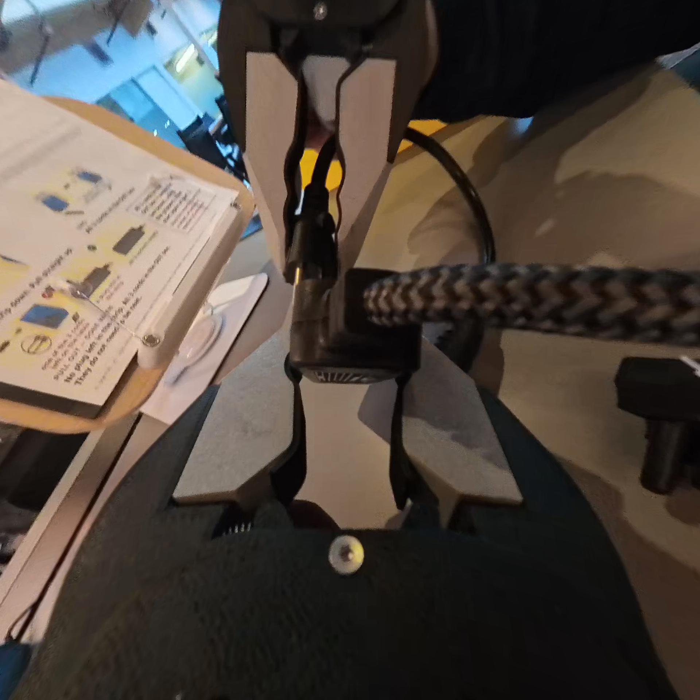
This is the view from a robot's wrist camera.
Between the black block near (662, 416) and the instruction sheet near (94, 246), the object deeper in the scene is the instruction sheet.
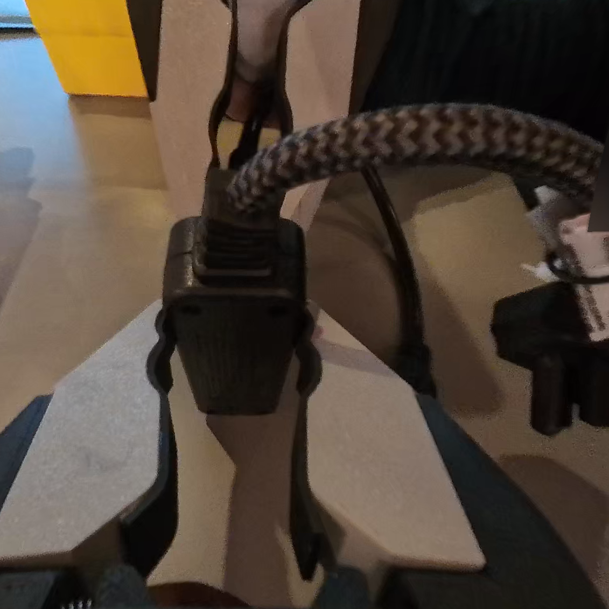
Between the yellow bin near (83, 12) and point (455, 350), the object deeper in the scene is the yellow bin near (83, 12).
